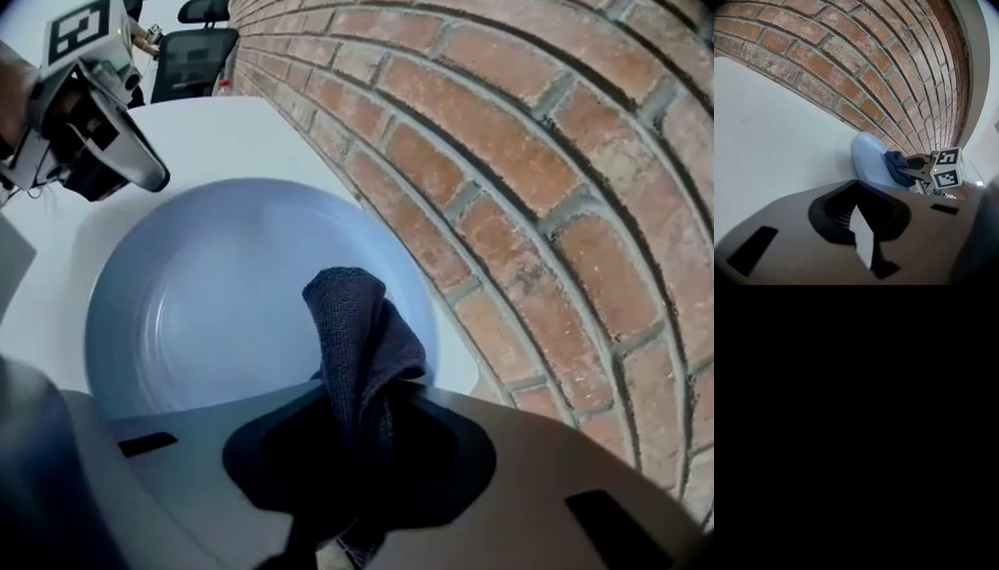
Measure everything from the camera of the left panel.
The camera depth at the spot at pixel [344, 118] is 234 mm.
Relative to the cloth located at [354, 337], the spot at pixel [476, 282] is further back by 80 mm.
The distance from the camera to the spot at pixel [455, 321] is 205 mm.
Depth-wise, of the spot at pixel [335, 181] and the spot at pixel [331, 287], the nearer is the spot at pixel [331, 287].
From where the picture was taken, the spot at pixel [372, 118] is about 199 mm away.
